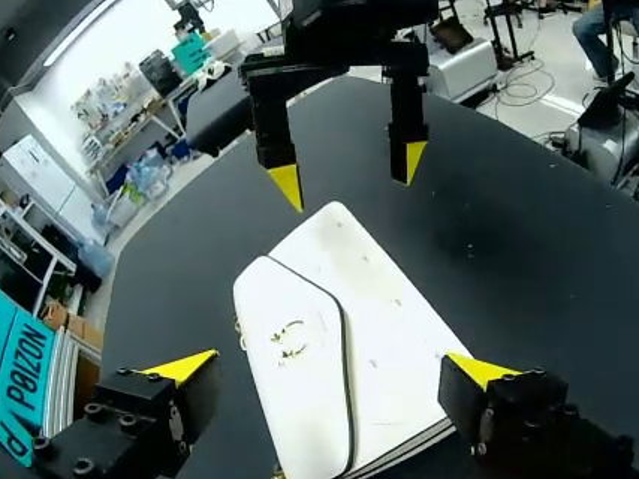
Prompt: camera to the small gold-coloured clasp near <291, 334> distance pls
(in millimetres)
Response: 224 mm

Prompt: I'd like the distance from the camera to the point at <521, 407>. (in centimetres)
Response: 6.0 cm

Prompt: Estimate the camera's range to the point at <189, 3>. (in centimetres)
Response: 92.6 cm

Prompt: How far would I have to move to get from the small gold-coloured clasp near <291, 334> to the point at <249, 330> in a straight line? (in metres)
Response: 0.047 m

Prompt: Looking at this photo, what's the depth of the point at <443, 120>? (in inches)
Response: 15.1 in

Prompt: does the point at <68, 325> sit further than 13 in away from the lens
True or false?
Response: True

